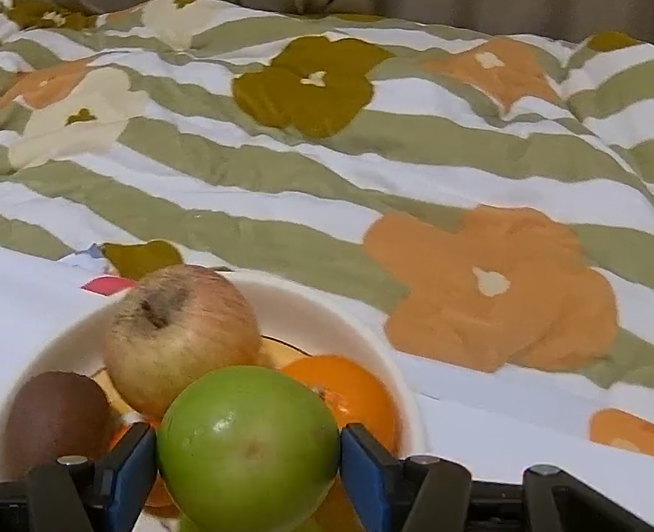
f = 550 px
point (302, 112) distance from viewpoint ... 81cm
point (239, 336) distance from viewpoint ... 23cm
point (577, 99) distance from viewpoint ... 86cm
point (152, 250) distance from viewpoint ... 65cm
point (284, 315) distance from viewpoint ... 28cm
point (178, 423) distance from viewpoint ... 13cm
